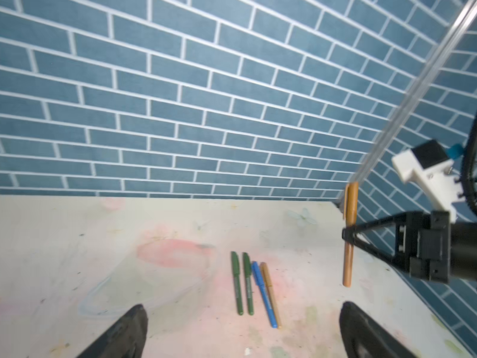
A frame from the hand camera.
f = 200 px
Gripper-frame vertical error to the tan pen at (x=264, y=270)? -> 28.1 cm down.
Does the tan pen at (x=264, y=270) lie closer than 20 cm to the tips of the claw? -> No.
